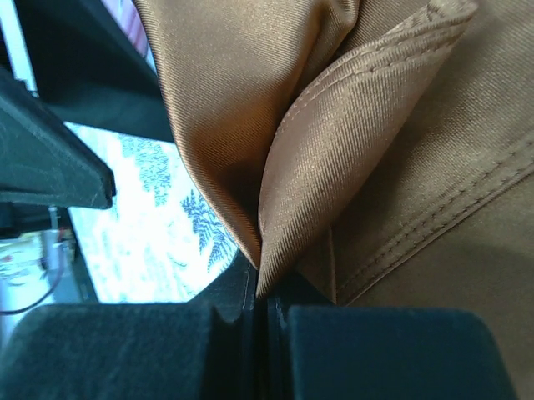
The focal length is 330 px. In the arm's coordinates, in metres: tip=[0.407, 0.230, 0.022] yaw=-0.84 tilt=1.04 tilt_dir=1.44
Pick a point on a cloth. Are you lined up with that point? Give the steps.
Cloth: at (347, 131)
Going straight down, the gripper lands at: (277, 242)
Offset right in the picture ~ 0.060 m
Offset up in the picture ~ 0.047 m
Picture right, in the arm's axes = (cos(yaw), sin(yaw)) = (cos(-0.84), sin(-0.84)) = (0.667, -0.745)
Picture up, in the arm's axes = (-sin(yaw), cos(yaw)) = (0.745, 0.667)
Move = offset right * picture right + offset up * picture up = 0.060 * (0.667, -0.745) + 0.047 * (0.745, 0.667) = (0.075, -0.013) m
New position = tip + move = (0.407, 0.230) + (0.075, -0.013) = (0.482, 0.217) m
Distance to move = sqrt(0.075**2 + (-0.013)**2) = 0.076 m
Lined up (within 0.02 m)? 0.076 >= 0.02, so no
